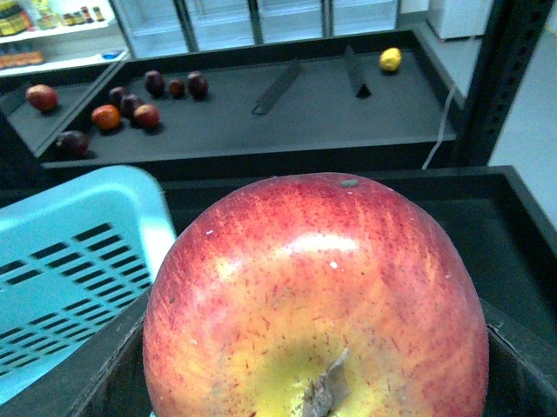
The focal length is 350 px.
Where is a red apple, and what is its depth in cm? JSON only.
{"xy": [318, 304], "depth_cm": 5.5}
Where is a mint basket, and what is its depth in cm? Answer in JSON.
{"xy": [78, 253], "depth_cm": 24.8}
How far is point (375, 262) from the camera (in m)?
0.057
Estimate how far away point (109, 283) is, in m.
0.288
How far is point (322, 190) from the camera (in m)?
0.066
